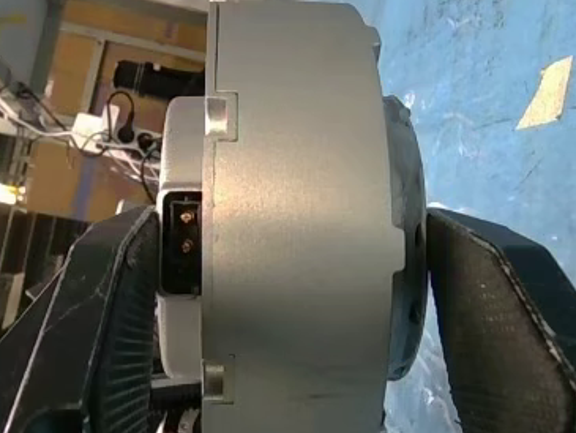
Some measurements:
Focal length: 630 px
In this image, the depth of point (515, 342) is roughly 76 mm.
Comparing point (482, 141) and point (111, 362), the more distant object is point (482, 141).
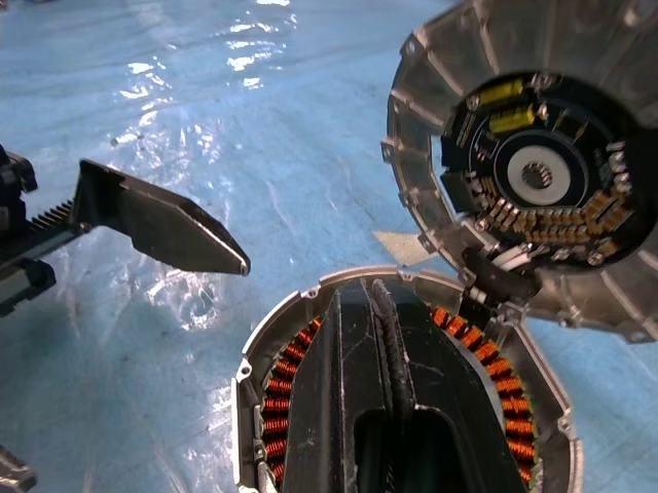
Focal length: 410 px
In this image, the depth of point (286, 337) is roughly 138 mm.
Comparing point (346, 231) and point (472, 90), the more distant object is point (346, 231).
